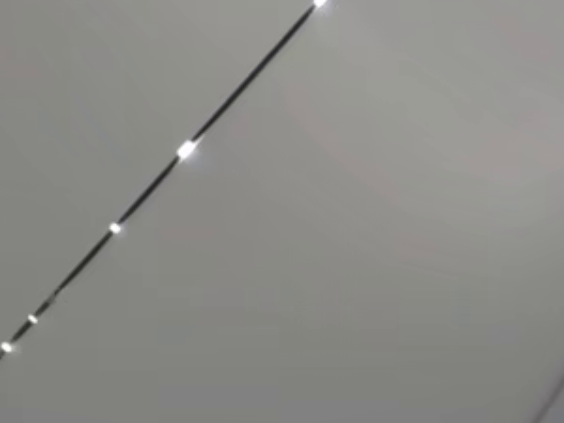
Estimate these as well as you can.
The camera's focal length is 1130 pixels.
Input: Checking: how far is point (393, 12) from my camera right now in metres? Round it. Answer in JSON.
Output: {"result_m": 0.94}
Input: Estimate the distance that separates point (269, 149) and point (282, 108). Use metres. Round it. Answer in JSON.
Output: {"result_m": 0.04}
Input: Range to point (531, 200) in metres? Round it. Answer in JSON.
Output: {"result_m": 0.95}
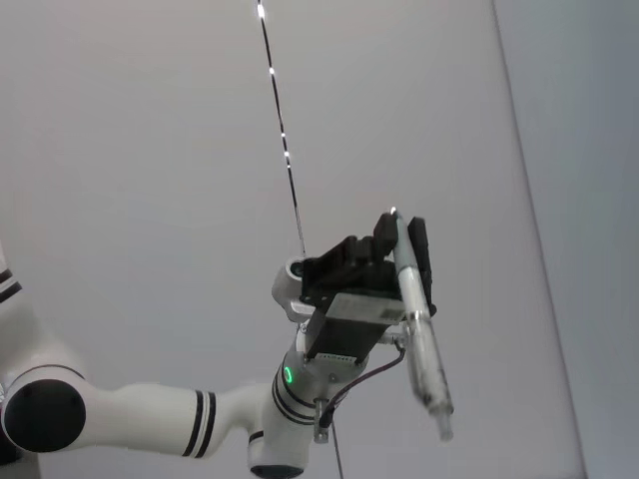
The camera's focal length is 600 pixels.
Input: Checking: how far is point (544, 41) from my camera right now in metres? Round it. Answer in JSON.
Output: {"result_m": 0.84}
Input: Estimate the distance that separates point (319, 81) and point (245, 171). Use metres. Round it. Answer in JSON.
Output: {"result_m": 0.18}
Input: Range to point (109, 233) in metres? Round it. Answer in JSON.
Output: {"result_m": 0.85}
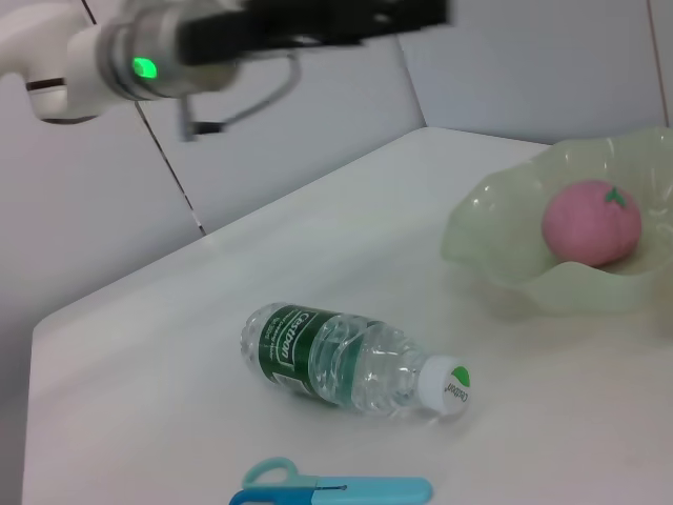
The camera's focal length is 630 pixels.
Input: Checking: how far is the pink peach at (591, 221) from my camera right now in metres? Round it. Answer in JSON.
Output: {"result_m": 0.44}
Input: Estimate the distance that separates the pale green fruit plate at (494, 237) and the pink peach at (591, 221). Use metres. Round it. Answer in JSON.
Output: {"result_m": 0.09}
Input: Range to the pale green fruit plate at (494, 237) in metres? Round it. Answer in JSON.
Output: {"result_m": 0.51}
